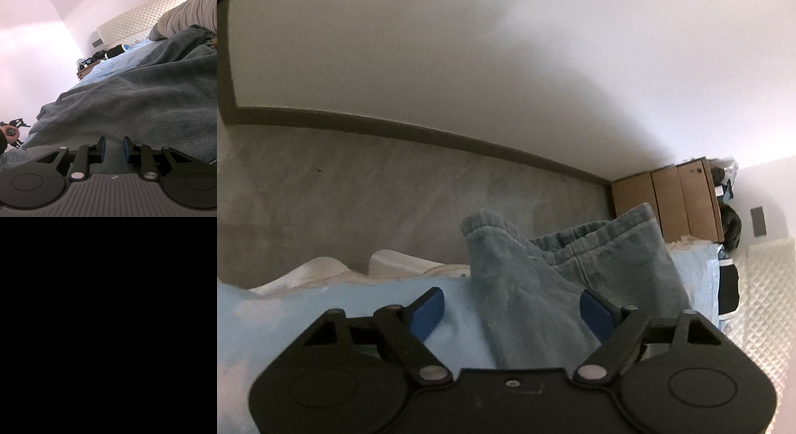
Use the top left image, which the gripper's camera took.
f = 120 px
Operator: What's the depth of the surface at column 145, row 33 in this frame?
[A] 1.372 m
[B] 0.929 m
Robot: A
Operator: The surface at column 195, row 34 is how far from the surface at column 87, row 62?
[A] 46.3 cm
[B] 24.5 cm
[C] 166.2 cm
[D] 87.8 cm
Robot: C
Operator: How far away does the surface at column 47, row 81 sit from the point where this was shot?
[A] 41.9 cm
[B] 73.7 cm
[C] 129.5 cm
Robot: C
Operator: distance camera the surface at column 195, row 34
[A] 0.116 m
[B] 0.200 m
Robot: B
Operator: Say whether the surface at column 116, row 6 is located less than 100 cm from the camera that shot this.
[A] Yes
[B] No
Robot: B
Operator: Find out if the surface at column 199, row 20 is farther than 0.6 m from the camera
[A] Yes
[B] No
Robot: B
